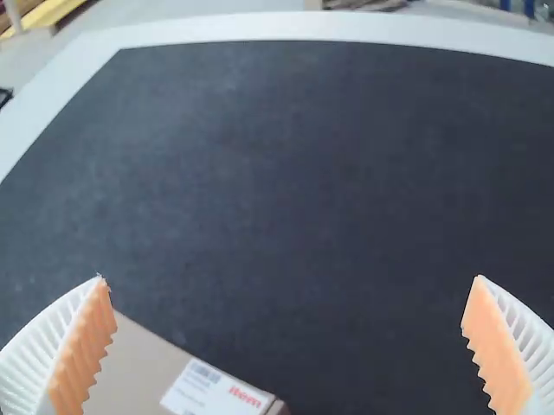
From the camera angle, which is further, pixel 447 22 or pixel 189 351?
pixel 447 22

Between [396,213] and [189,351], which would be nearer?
[189,351]

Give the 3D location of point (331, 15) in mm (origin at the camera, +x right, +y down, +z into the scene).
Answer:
(101, -424, 909)

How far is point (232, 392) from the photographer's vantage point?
0.31 metres

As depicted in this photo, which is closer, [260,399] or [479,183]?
[260,399]

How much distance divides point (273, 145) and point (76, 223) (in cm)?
28.8

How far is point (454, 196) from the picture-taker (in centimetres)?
52.5

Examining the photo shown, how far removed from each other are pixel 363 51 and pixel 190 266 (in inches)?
19.74

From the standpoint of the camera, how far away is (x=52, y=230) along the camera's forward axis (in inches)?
23.04

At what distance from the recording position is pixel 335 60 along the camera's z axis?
0.77m

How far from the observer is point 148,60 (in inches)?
35.12

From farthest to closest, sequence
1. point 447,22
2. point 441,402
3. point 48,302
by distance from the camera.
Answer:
point 447,22
point 48,302
point 441,402

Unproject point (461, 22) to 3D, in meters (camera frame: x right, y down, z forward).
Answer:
(0.367, -0.403, 0.840)

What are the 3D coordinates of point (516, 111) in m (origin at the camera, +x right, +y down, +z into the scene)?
(0.348, -0.159, 0.619)

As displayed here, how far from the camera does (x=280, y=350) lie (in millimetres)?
428

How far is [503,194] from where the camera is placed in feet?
1.69

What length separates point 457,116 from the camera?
62.6 centimetres

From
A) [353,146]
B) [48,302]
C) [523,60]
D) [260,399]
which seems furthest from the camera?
[523,60]

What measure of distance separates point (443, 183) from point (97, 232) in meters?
0.43

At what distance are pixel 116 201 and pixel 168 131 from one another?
150 mm

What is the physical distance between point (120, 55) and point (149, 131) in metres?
0.36

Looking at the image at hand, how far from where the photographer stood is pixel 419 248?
1.588ft

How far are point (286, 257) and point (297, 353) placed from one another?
0.12 metres
